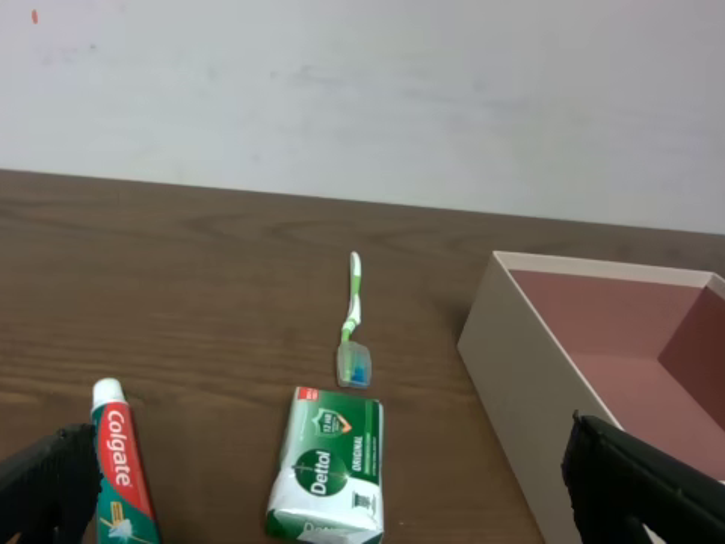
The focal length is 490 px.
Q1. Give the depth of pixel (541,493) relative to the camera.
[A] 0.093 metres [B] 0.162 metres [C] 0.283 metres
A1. [C]

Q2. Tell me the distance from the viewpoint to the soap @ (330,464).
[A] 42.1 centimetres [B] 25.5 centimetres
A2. [B]

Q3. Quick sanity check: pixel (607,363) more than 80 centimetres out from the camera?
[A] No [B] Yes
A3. [A]

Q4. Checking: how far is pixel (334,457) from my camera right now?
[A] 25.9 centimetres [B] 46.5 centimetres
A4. [A]

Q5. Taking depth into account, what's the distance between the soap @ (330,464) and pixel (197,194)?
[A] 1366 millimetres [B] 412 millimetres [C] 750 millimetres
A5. [B]

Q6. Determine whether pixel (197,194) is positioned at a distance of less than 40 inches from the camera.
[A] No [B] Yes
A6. [B]

